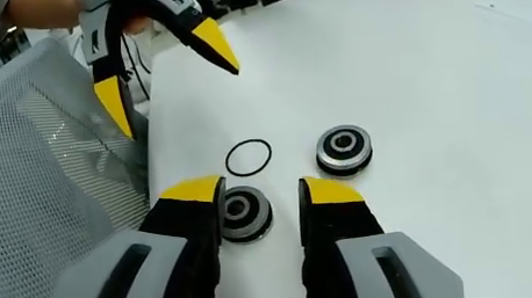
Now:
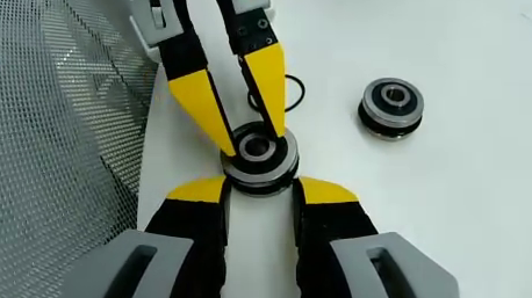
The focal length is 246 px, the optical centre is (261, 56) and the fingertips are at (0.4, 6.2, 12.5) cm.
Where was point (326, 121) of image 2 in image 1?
[291, 171]
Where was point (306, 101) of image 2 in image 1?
[272, 159]
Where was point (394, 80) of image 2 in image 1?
[341, 128]
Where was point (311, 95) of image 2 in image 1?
[276, 152]
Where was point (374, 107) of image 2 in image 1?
[327, 157]
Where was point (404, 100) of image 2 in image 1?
[352, 143]
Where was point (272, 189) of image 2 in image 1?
[252, 238]
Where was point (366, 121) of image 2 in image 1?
[323, 167]
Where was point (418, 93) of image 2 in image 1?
[364, 132]
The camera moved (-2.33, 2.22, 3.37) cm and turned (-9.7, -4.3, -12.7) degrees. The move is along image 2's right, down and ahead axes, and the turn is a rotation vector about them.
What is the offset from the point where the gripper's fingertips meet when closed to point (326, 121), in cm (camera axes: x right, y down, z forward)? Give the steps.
In image 1: (291, 171)
Lens distortion: too large to triangulate
Estimated depth ≈ 15.5 cm
Right of the camera ≈ 4.3 cm
Down from the camera ≈ 4.3 cm
From the fingertips = (right, down, depth) − fingertips = (4.3, 4.3, 15.5) − (0.4, 6.2, 12.5) = (3.9, -1.9, 3.0) cm
Is that point where the fingertips would close? no
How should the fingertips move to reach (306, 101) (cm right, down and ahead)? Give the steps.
In image 1: (272, 159)
Lens distortion: small
Without the rotation = (272, 159) rotated by (9.7, 4.3, 12.7) degrees = (272, 115)
Shift in x = 272 − 306 = -34 px
Pixels from centre = 272 − 261 = 11 px
Depth = (focal length × move right − pixels from centre × move ahead) / shift = (246 × (-2.33) − 11 × 3.37) / (-34) = (-573.18 − 37.07) / (-34) = -610.25 / (-34) = 17.9 cm
Right of the camera = (x − centre x) × depth / focal length = (306 − 261) × 17.9 / 246 = 3.3 cm
Down from the camera = (y − centre y) × depth / focal length = (101 − 56) × 17.9 / 246 = 3.3 cm
From the fingertips = (right, down, depth) − fingertips = (3.3, 3.3, 17.9) − (0.4, 6.2, 12.5) = (2.9, -2.9, 5.4) cm
Is that point where the fingertips would close? no
